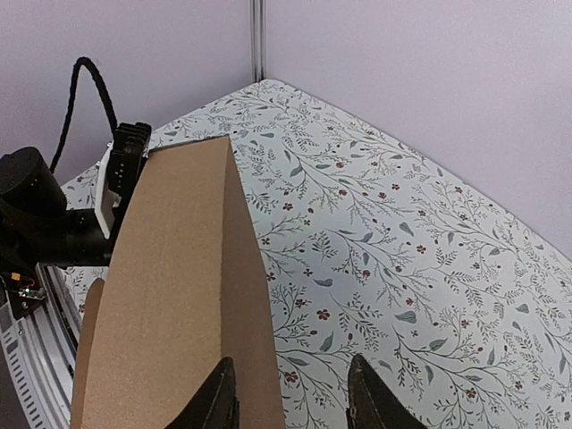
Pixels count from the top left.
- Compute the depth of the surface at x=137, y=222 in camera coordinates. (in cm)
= 14.9
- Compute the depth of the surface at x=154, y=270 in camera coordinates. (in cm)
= 12.7
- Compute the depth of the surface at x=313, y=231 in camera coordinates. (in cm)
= 48.7
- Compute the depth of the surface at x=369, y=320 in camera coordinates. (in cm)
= 39.1
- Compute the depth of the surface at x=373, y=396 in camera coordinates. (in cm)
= 6.6
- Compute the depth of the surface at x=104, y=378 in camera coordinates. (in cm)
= 9.2
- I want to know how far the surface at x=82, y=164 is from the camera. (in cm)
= 61.3
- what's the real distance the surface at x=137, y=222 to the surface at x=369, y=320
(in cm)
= 34.1
